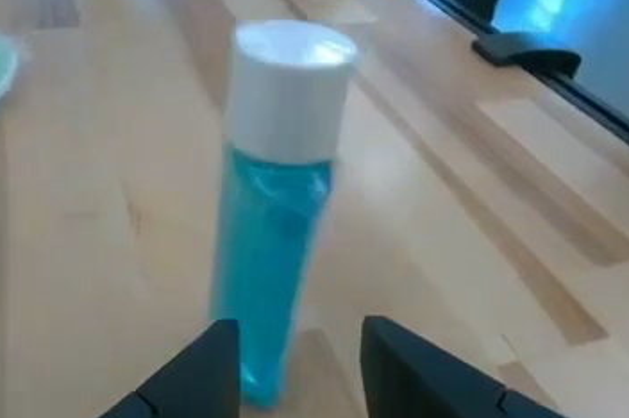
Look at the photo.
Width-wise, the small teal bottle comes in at 0.8 inches.
